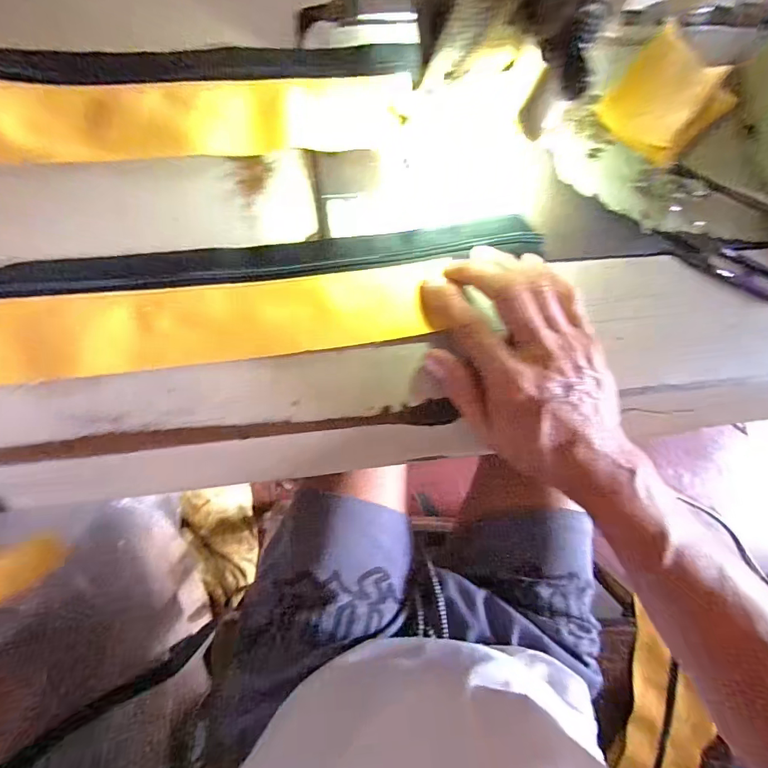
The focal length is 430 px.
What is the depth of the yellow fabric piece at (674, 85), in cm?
30.5
